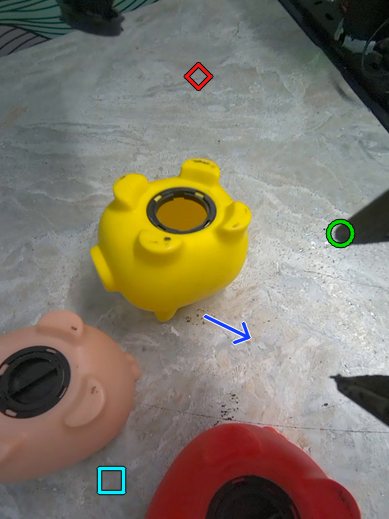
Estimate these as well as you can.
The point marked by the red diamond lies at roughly 42.0 cm from the camera.
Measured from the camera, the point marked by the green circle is 9.1 cm away.
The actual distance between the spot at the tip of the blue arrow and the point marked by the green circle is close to 16.9 cm.
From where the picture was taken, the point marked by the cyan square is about 19.5 cm away.
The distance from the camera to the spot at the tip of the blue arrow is 23.9 cm.
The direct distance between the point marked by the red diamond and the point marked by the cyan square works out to 49.1 cm.
